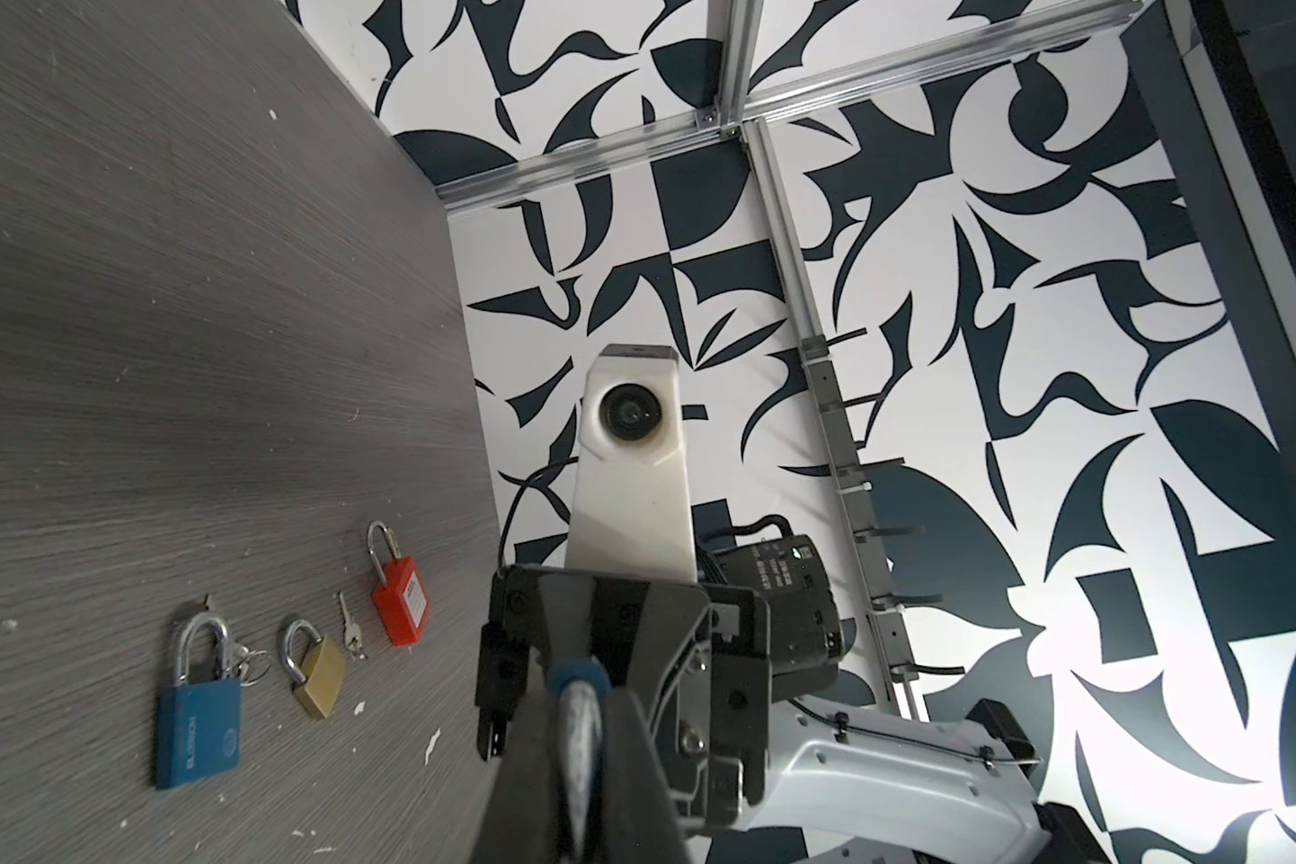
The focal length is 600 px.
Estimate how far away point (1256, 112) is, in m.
1.717
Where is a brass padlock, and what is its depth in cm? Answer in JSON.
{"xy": [319, 676], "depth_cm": 34.1}
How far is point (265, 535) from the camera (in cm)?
33.5
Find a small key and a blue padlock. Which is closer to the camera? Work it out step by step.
Small key: at (355, 636), depth ≈ 39.6 cm
Blue padlock: at (199, 707), depth ≈ 25.2 cm
Compare the depths: 25.2 < 39.6
Closer to the camera: blue padlock
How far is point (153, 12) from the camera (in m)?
0.336
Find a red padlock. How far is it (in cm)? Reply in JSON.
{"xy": [403, 605], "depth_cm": 43.3}
